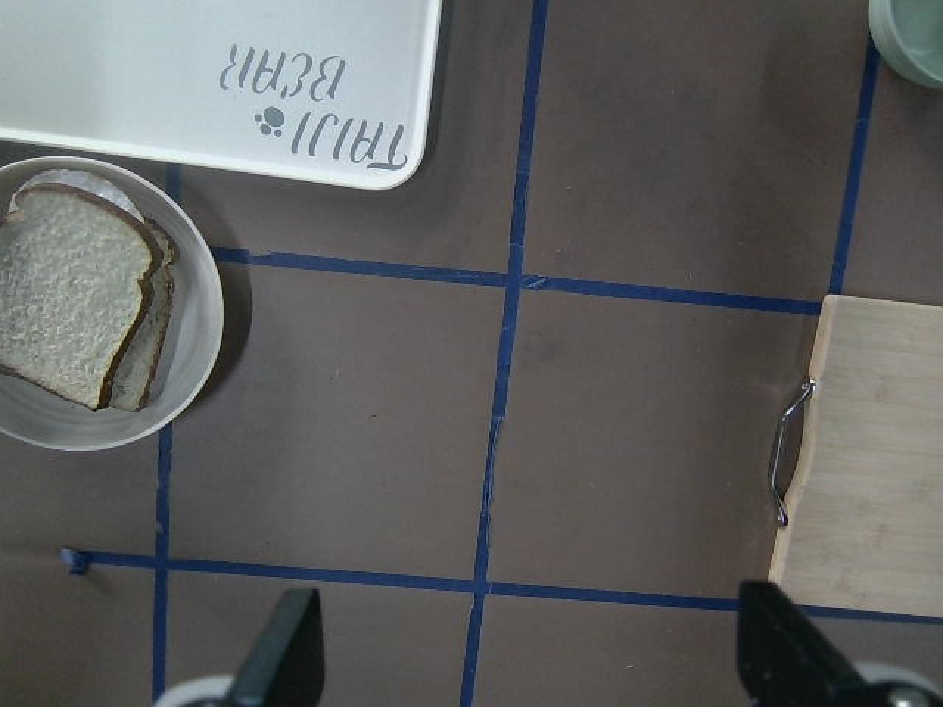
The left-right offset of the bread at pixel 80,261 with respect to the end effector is 26.9 centimetres to the left.
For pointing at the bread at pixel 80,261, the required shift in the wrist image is up.
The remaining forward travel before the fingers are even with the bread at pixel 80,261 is 29.2 centimetres.
